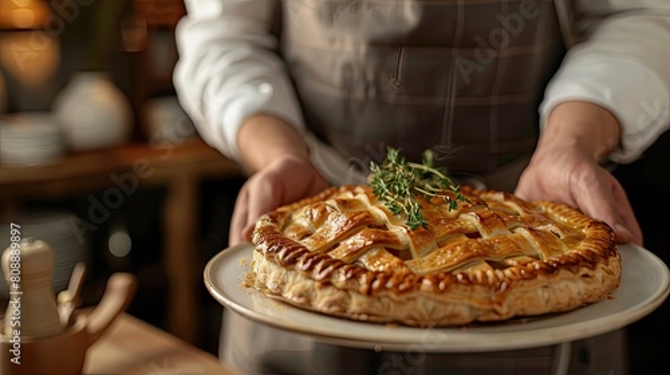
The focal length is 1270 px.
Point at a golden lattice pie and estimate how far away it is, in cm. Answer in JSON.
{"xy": [433, 257], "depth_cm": 82.7}
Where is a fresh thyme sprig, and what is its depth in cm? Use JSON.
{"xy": [410, 185], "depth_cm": 89.4}
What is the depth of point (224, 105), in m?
1.134
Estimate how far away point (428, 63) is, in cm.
108.5
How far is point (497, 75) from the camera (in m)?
1.093
